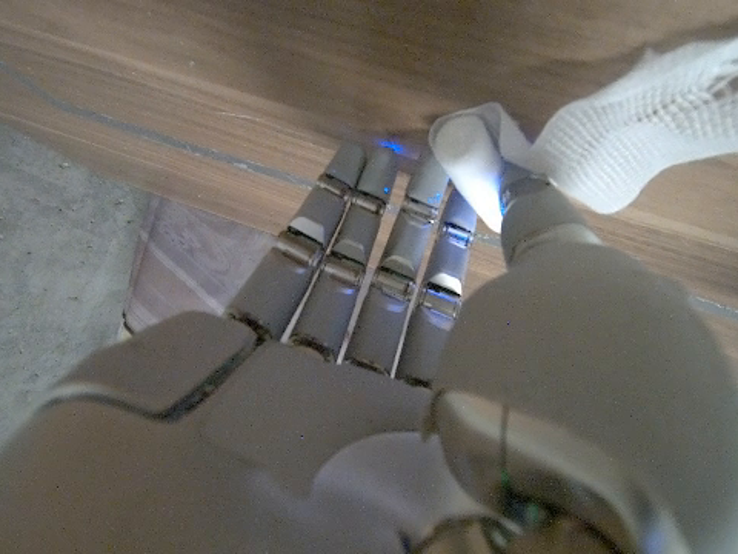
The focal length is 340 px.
Which is nearer to us in this shot, the spot at x=152, y=50 or the spot at x=718, y=62? Out of the spot at x=152, y=50 and the spot at x=718, y=62, closest to the camera is the spot at x=718, y=62.
Work out how far the spot at x=96, y=106 is from the camera's viewpoint. The scene depth at the spot at x=96, y=106 is 25.5 cm.
The spot at x=378, y=73 from the spot at x=152, y=50, distance? The Euclidean distance from the spot at x=378, y=73 to the spot at x=152, y=50 measures 10.8 cm.
Tell me the distance from the viewpoint to the spot at x=555, y=93. In this image, the depth of the spot at x=555, y=93 is roughly 9.7 cm.
How far away from the viewer does the spot at x=420, y=59 sit? In this image, the depth of the spot at x=420, y=59 is roughly 10.5 cm.
Please tell me the depth of the spot at x=378, y=73 as seen from the camera. The photo places the spot at x=378, y=73 at a depth of 11.7 cm.
Where along the depth axis is the spot at x=191, y=131, counting from the camera? From the viewpoint of this photo, the spot at x=191, y=131 is 23.4 cm away.
In three-dimensional space, how far apart are the spot at x=555, y=93 and the spot at x=96, y=106? The distance from the spot at x=555, y=93 to the spot at x=96, y=106 is 29.9 cm.
